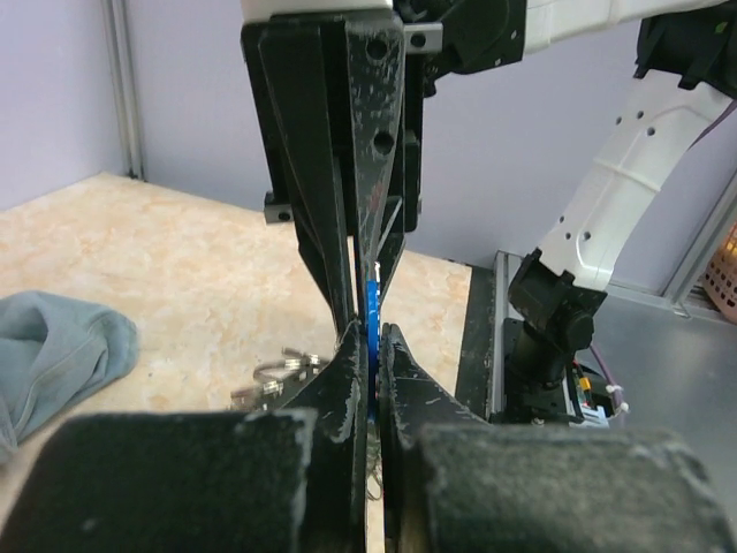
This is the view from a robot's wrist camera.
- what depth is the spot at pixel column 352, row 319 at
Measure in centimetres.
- Roughly 16 cm.
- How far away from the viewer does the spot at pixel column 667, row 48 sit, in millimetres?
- Roughly 362 mm.
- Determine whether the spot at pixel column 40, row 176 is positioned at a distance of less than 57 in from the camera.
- Yes.
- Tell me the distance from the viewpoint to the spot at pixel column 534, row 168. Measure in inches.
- Roughly 28 in.
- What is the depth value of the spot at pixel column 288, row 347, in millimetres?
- Roughly 520 mm.
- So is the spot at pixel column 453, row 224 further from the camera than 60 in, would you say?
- No.
